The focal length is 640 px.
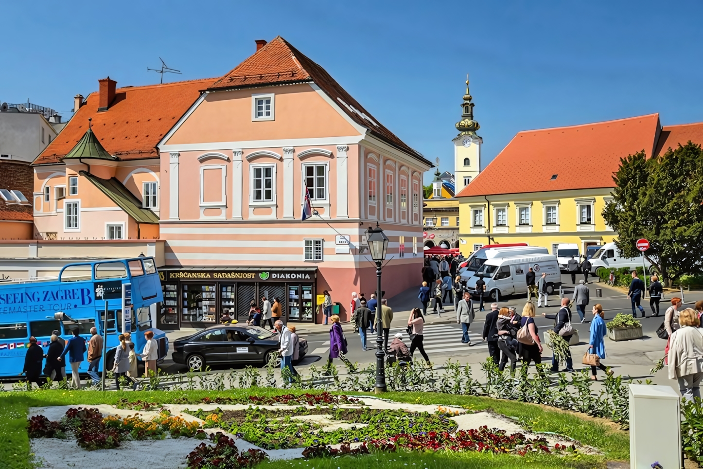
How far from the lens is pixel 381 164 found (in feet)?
109

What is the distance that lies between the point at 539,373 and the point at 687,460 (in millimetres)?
4683

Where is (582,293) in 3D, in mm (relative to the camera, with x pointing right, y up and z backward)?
(8639, -2189, -23812)

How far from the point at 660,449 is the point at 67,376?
18150 millimetres

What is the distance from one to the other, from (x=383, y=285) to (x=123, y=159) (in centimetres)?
1709

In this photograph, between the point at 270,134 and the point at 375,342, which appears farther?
the point at 270,134

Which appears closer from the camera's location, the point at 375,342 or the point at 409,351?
the point at 409,351

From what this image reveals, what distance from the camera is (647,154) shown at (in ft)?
174

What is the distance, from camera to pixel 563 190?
55.1 meters

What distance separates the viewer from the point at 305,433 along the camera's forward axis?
10.1 meters

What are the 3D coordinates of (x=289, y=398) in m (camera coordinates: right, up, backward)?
(-1.25, -3.34, -12.99)

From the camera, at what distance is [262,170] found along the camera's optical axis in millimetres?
31359

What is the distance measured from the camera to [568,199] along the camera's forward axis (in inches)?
2165

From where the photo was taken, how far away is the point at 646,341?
2038cm

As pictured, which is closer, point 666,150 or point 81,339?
point 81,339

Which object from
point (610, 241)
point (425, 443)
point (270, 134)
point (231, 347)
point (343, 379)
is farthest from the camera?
point (610, 241)

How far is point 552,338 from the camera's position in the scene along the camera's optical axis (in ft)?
50.8

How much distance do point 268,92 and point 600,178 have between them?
34.0 metres

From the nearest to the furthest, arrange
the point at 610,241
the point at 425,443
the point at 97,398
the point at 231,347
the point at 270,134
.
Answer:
the point at 425,443 → the point at 97,398 → the point at 231,347 → the point at 270,134 → the point at 610,241

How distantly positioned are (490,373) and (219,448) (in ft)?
22.6

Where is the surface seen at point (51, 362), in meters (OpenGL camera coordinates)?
(-8.59, -3.67, -18.23)

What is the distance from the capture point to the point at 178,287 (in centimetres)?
3152

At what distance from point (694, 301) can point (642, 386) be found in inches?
974
